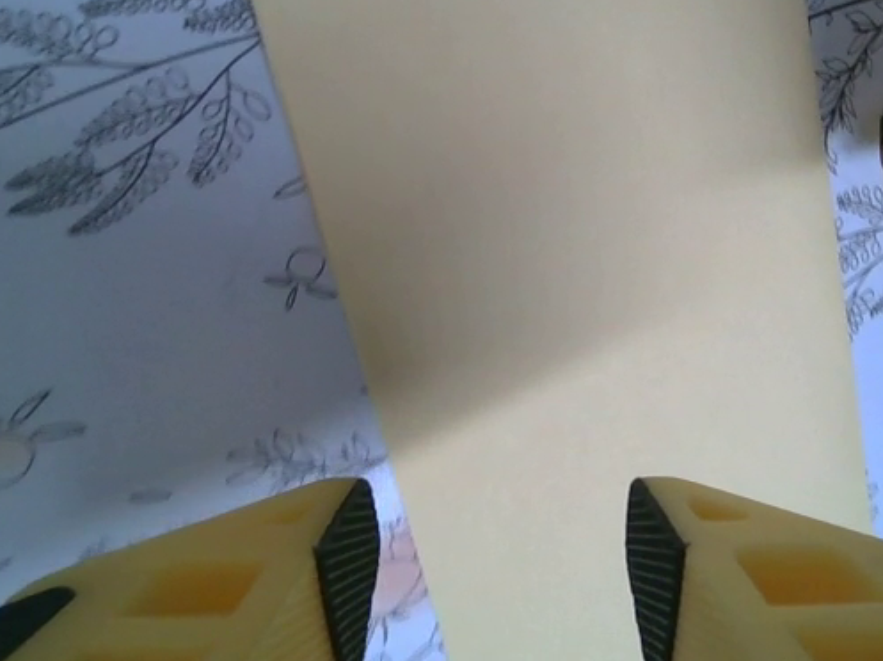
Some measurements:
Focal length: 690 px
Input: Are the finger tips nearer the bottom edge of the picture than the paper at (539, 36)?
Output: Yes.
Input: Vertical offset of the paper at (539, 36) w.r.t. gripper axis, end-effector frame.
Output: 54 mm up.
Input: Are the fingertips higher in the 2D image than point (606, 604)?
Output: Yes.
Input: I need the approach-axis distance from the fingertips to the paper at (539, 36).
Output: 53 mm.
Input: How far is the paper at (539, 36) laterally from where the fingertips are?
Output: 7 mm to the right.
